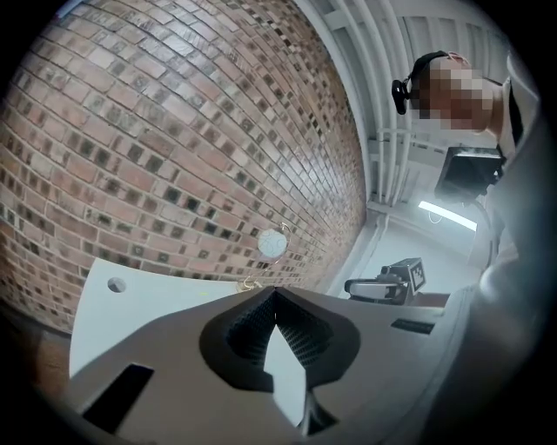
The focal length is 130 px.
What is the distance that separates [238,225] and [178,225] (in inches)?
10.09

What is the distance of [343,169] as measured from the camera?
1134mm

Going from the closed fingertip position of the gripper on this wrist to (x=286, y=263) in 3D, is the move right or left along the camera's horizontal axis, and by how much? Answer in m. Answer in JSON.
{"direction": "right", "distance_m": 0.087}

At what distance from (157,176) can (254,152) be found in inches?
14.71

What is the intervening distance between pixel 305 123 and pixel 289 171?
0.991 feet

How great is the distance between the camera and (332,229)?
1.42 m

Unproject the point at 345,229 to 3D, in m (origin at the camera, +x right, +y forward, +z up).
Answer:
(1.065, 1.850, -0.157)

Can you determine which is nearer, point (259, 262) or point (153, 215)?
point (153, 215)

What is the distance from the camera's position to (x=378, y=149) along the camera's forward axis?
1.56 meters

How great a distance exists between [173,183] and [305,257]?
1175mm

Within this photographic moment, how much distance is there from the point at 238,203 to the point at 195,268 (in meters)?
0.36

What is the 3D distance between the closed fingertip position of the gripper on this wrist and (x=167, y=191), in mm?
465

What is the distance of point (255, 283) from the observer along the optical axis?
729 millimetres

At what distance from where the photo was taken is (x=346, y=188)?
4.414ft

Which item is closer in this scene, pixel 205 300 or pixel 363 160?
pixel 205 300

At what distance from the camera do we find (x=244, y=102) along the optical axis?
402 millimetres

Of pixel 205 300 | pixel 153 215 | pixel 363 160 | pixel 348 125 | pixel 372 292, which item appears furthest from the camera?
pixel 363 160

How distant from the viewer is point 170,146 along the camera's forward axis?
1.031ft

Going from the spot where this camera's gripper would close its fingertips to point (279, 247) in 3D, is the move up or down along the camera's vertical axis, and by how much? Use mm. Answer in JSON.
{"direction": "down", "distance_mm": 76}

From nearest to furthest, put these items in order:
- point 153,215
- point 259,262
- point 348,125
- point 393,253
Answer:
point 153,215 → point 259,262 → point 348,125 → point 393,253

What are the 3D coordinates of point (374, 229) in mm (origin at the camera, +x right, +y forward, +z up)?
(2620, 2959, -248)

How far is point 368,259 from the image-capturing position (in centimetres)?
260.0

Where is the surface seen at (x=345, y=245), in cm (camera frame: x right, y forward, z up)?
(135.8, 230.5, -49.8)

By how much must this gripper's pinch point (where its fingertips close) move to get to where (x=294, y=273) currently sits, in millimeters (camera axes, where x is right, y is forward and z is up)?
(179, 1075, -459)

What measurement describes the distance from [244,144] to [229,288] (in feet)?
2.16

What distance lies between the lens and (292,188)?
2.454 ft

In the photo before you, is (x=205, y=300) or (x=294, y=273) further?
(x=294, y=273)
